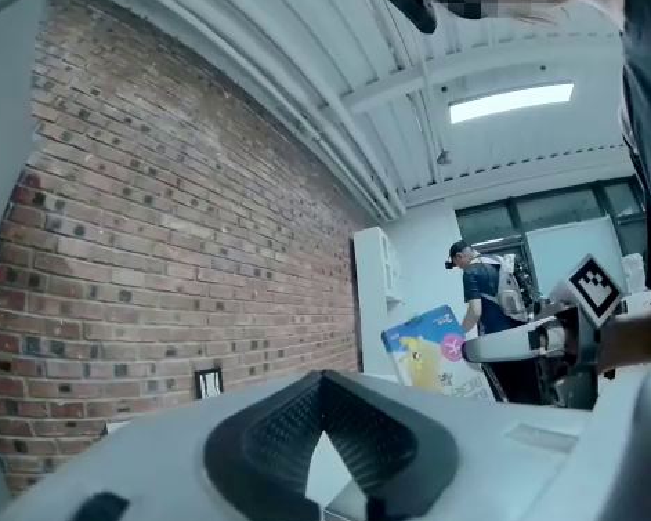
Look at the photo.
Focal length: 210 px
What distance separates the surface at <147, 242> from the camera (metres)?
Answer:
About 0.59 meters.
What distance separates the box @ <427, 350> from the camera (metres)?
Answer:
About 0.20 meters.
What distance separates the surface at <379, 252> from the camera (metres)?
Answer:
About 1.88 meters.
